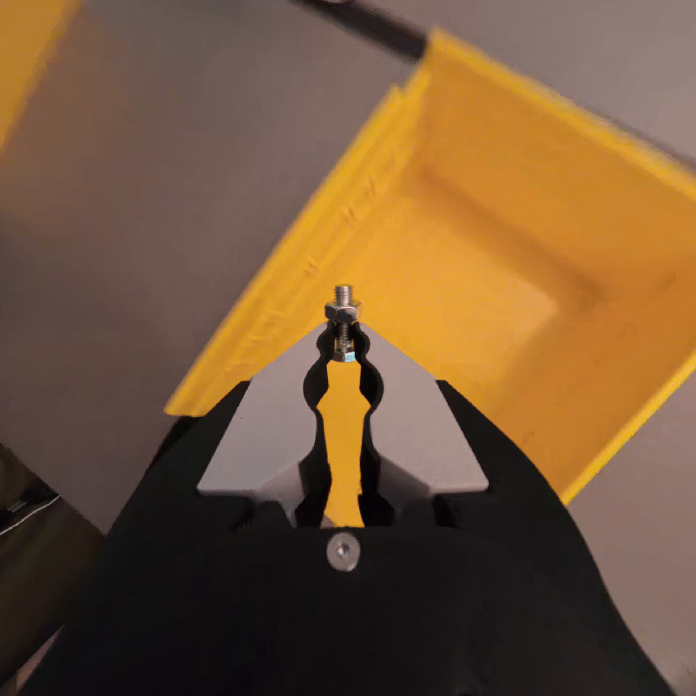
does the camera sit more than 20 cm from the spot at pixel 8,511 Yes.
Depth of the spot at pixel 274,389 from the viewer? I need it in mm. I'd estimate 91 mm.
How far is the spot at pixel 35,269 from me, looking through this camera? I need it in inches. About 13.1 in from the camera.
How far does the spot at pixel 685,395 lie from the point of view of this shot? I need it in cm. About 23.1 cm from the camera.
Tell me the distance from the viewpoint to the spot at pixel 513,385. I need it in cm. I'd estimate 25.1 cm.
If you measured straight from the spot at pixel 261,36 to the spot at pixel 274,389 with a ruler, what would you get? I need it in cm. Around 37.6 cm, point to point.
